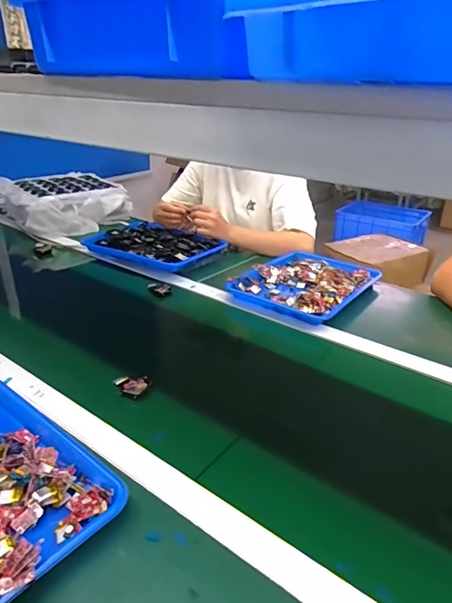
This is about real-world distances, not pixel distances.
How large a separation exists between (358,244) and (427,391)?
1512mm

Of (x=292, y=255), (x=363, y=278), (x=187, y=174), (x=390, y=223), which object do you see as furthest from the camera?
(x=390, y=223)

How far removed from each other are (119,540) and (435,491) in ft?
3.147

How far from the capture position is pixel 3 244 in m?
1.416

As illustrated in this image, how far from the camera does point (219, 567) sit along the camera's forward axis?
1.329ft

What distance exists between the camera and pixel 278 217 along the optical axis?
3.920ft

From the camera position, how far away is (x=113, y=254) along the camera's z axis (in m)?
1.102

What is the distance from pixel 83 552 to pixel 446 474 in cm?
99.0

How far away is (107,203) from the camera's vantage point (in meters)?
1.330

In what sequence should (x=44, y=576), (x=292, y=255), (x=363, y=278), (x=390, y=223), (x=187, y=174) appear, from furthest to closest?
(x=390, y=223) > (x=187, y=174) > (x=292, y=255) > (x=363, y=278) > (x=44, y=576)

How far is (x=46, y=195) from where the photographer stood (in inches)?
51.05

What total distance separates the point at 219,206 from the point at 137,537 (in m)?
1.030

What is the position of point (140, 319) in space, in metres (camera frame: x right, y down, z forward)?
(-0.366, 0.078, 1.860)

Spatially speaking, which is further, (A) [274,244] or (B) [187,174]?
(B) [187,174]

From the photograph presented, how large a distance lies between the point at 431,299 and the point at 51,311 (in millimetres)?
1264

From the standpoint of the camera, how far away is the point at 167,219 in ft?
3.861

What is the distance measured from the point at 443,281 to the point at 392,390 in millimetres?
452

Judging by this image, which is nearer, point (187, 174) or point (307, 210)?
point (307, 210)

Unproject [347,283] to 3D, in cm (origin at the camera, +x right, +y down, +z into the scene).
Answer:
(26.6, -3.9, 94.9)

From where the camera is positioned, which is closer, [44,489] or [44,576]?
[44,576]

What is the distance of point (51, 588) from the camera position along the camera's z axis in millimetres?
382

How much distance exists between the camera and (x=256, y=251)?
116.7cm

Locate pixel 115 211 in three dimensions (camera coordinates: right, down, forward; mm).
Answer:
(-341, -276, 1356)
